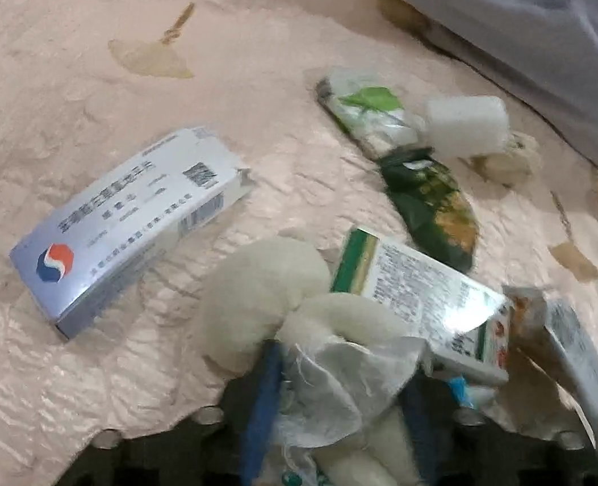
I need to know which is nearer the camera, the surface at (53, 285) or the surface at (244, 216).
Answer:
surface at (53, 285)
From the camera, how far is the surface at (341, 244), in cm?
Answer:
18.7
Distance between the surface at (53, 285) and the surface at (304, 271) please
(Unit: cm)
Answer:
10.1
Give the depth of the surface at (304, 271) relative to the camera. (Unit: cm)
Answer:
13.8
Would you say the surface at (585, 19) lies more than 8 cm from where the camera is? Answer yes or no.
Answer:
Yes
The surface at (256, 252) closer than 20 cm to the lens? Answer yes or no.
Answer:
Yes
